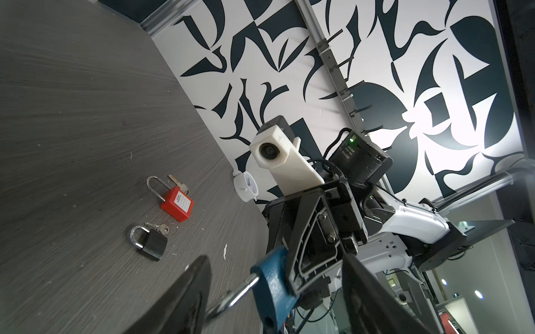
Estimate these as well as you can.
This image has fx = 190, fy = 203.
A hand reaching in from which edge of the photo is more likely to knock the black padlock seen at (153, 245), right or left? left
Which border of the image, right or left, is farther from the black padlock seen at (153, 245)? right
